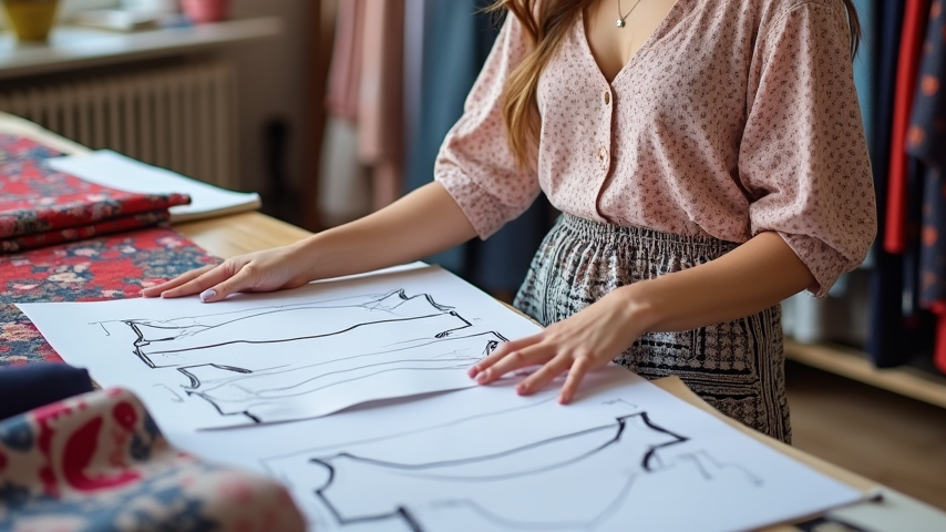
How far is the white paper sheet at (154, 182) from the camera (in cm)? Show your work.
Endpoints: (51, 159), (235, 212)
Physical span ≈ 25.7 cm
Span in pixels = √((235 − 51)² + (212 − 159)²) = 191 px
Focal length ≈ 1200 px
Depth = focal length × physical span / span in pixels = 1200 × 25.7 / 191 = 161.5 cm
